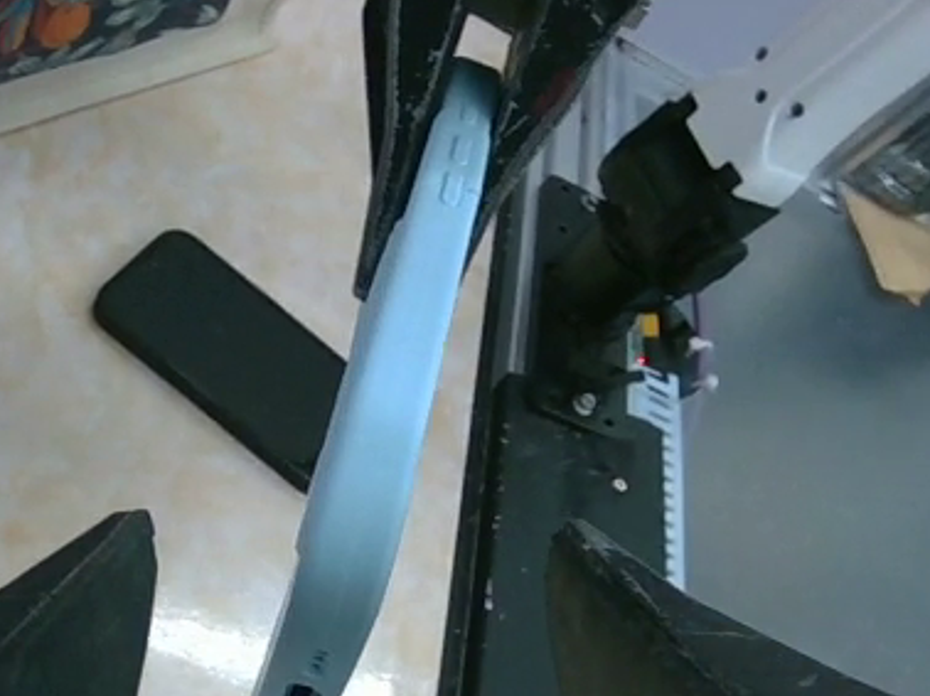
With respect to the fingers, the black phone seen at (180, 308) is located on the left.
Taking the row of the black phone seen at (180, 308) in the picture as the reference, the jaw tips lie below it.
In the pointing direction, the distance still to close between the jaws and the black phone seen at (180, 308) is 27 cm.
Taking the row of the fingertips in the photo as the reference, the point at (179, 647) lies below it.
